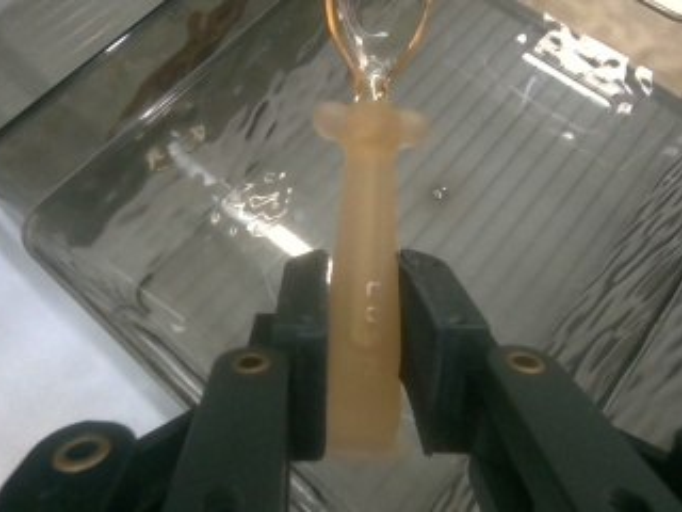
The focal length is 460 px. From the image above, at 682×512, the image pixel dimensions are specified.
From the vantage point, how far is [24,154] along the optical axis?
149 millimetres

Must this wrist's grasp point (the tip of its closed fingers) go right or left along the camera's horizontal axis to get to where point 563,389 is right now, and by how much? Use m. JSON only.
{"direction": "right", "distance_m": 0.027}

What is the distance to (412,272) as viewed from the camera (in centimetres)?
8.6

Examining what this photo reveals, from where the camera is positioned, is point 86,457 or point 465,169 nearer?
point 86,457

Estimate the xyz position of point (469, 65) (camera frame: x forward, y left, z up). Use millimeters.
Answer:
(245, -67, 100)

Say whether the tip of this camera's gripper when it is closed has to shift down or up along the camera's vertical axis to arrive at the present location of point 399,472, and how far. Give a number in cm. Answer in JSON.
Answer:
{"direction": "down", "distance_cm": 7.7}

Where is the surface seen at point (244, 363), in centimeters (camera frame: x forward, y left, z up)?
(6.9, 1.5, -1.6)

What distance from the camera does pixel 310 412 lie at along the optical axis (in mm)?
73

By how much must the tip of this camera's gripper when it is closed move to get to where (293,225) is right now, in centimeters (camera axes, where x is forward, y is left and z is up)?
(9.9, 2.6, 2.1)

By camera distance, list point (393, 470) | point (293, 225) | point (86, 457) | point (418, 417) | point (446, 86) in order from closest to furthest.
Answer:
1. point (86, 457)
2. point (418, 417)
3. point (393, 470)
4. point (293, 225)
5. point (446, 86)

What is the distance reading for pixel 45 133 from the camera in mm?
151

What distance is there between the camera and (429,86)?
240mm

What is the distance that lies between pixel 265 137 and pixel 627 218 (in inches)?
6.74

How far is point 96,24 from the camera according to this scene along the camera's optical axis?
24.8 cm

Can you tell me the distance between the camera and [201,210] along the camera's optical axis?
0.213 m

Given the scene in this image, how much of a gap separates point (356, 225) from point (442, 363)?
0.028 m

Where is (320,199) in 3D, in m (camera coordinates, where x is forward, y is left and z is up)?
(0.216, 0.010, 0.026)

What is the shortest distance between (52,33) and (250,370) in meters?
0.269

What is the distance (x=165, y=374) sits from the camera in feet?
0.624

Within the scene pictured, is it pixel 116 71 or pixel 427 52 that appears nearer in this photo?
pixel 116 71

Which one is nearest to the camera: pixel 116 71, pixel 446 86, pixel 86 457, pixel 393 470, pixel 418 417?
pixel 86 457

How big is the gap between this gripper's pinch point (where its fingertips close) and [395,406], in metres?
0.036

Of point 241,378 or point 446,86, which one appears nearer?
point 241,378

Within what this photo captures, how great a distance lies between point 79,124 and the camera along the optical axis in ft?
0.522

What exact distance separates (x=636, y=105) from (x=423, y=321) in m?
0.229

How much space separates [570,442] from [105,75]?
0.550 feet

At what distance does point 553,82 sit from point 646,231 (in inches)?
3.49
